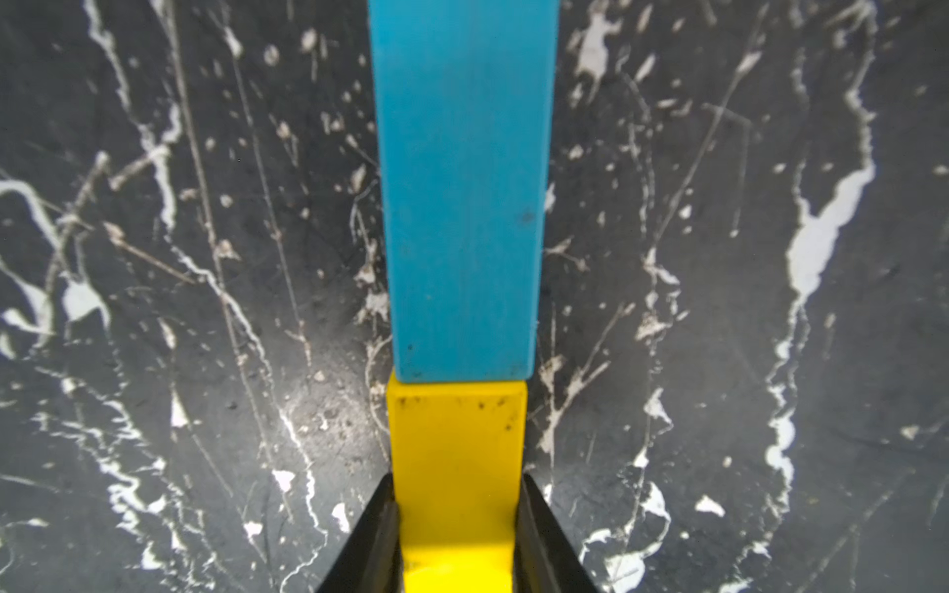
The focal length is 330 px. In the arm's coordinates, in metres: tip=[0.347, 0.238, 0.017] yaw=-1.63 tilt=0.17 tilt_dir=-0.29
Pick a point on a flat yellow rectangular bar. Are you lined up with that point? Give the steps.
Flat yellow rectangular bar: at (456, 442)
Spot straight below the gripper: (464, 489)
Offset right in the picture: about -0.003 m
Offset up in the picture: about 0.027 m
Picture right, in the arm's axes = (cos(yaw), sin(yaw)) = (cos(-1.63), sin(-1.63)) = (-0.059, -0.998)
Picture up, in the arm's axes = (-sin(yaw), cos(yaw)) = (0.998, -0.059)
Move = offset right * picture right + offset up * picture up = -0.003 * (-0.059, -0.998) + 0.027 * (0.998, -0.059) = (0.027, 0.001) m
New position = tip + move = (0.347, 0.238) + (0.027, 0.001) = (0.374, 0.239) m
Distance to move = sqrt(0.027^2 + 0.001^2) = 0.027 m
Lined up (within 0.02 m)? 0.027 >= 0.02, so no
